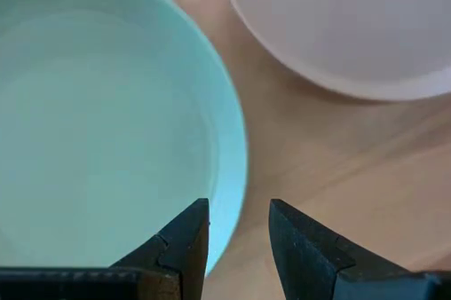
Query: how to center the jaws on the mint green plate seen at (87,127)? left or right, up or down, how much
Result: 91 millimetres to the left and 15 millimetres up
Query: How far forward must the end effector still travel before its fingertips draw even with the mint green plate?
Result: 78 millimetres
